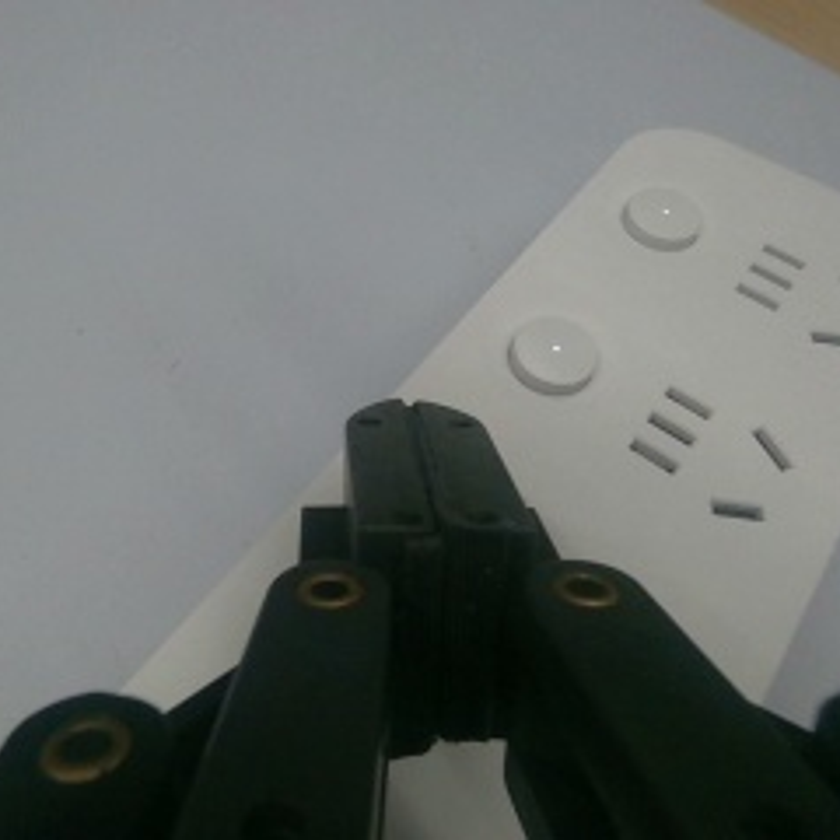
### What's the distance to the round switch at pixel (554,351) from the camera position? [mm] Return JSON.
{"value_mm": 130}

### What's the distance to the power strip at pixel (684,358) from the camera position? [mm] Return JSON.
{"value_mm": 131}

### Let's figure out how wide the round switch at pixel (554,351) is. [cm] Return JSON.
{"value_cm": 1.5}

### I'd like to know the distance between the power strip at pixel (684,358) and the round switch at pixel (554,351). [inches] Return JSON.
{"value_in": 0.9}

